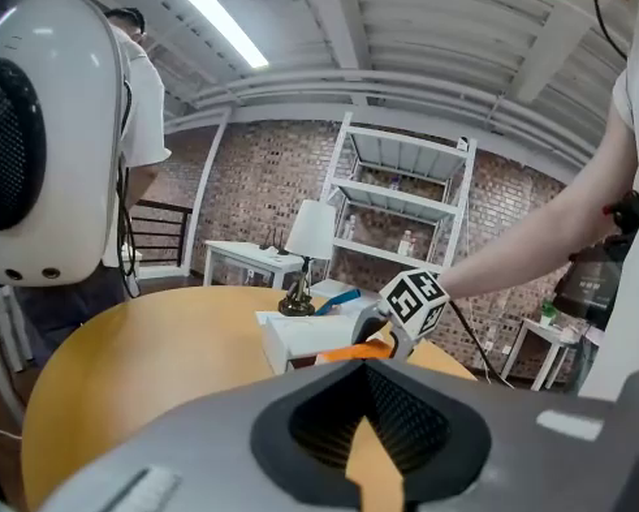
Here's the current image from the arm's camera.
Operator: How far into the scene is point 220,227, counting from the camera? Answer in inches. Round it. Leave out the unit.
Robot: 103
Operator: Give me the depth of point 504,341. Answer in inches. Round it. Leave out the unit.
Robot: 53
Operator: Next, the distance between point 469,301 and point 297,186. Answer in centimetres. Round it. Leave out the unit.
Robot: 218
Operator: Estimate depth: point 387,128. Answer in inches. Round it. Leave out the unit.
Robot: 74
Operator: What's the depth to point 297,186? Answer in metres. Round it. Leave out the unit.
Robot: 2.19
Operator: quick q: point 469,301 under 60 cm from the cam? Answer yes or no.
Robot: No
